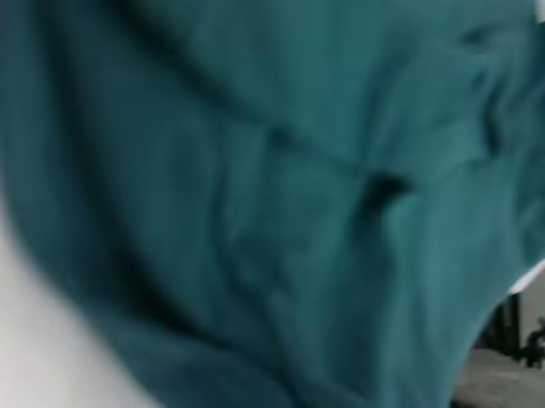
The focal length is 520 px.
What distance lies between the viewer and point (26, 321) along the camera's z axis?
139 mm
